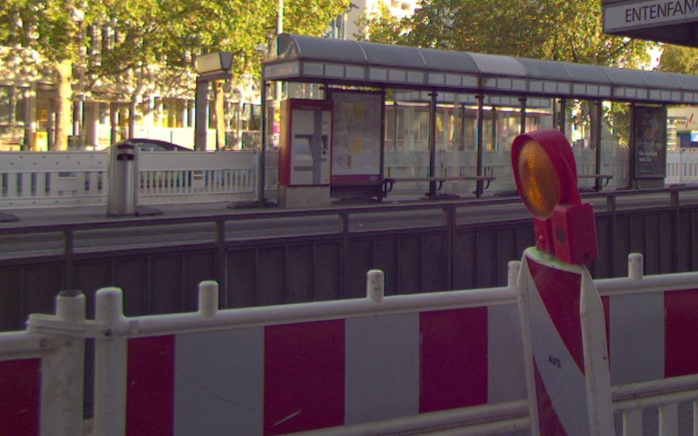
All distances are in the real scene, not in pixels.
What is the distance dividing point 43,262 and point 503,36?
147 feet

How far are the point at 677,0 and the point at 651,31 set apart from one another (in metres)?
1.24

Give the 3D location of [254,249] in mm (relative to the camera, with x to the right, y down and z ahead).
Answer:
(-1128, 362, 9874)

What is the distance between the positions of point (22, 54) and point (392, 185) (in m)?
31.7

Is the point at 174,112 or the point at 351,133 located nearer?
the point at 351,133

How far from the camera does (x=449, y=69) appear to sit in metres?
14.9

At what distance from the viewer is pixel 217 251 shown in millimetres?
9974

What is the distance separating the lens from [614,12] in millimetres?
7151

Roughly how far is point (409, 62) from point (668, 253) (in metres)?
11.1

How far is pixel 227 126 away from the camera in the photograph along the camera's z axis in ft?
178

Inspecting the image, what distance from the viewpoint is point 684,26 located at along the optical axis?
7933 mm

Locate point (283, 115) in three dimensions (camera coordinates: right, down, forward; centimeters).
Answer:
(-118, -183, 1454)

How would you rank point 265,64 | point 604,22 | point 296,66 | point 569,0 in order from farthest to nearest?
point 569,0 > point 265,64 > point 296,66 > point 604,22

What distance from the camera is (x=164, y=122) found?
4996 centimetres

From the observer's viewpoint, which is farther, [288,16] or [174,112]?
[174,112]

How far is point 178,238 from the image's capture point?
11.1m

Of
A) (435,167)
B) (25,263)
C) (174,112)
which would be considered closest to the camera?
(25,263)

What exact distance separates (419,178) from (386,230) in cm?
1263

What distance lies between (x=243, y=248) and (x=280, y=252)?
585 mm

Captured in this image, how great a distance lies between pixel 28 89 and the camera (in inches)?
1668

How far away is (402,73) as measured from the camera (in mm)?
14386

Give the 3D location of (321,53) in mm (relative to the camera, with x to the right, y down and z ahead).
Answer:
(-478, -2765, 13557)

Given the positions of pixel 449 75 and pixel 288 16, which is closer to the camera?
pixel 449 75
